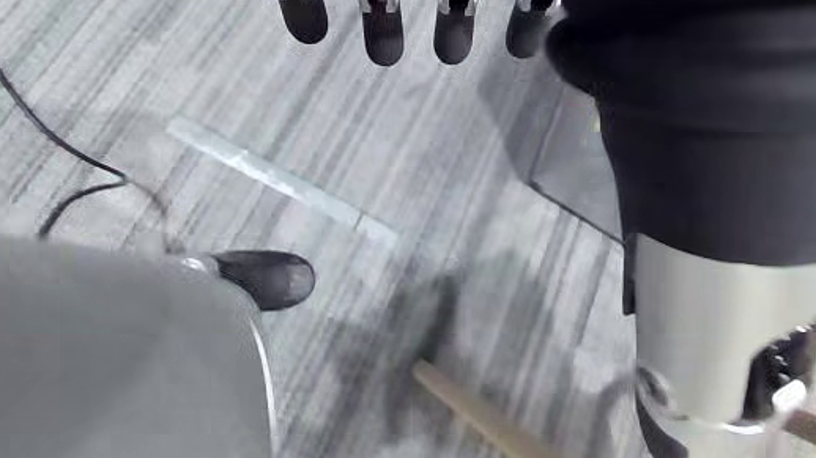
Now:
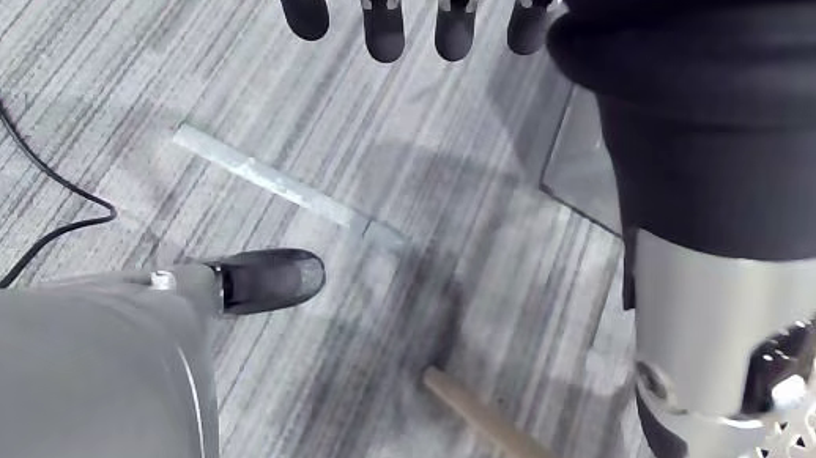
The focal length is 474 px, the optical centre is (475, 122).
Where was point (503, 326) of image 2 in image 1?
[492, 320]
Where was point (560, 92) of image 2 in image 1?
[551, 92]
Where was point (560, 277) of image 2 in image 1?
[548, 274]
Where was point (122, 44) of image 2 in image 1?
[117, 35]
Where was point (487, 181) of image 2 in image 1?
[477, 178]
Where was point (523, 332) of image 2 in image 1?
[512, 327]
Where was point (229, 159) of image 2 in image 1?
[222, 151]
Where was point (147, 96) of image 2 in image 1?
[142, 86]
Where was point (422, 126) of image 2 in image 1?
[414, 123]
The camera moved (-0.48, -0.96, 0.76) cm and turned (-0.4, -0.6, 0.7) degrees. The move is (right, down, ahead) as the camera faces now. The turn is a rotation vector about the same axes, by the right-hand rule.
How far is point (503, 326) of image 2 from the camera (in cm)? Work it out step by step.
In image 1: (492, 320)
Lens distortion: small
Without the rotation = (492, 320) rotated by (0.4, 0.6, -0.7) degrees = (499, 316)
Disparity in y = 316 - 326 = -10 px
Pixels from centre = 316 - 122 = 194 px
Depth = (focal length · move down - pixels from centre · move ahead) / disparity = (474 · (-0.96) - 194 · 0.76) / (-10) = (-455.04 - 147.44) / (-10) = -602.48 / (-10) = 60.2 cm
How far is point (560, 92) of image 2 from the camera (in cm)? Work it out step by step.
In image 1: (551, 92)
Lens distortion: small
Without the rotation = (551, 92) rotated by (0.4, 0.6, -0.7) degrees = (556, 88)
Disparity in x = 556 - 560 = -4 px, too small to triangulate
Depth by eye ≈ 71.3 cm
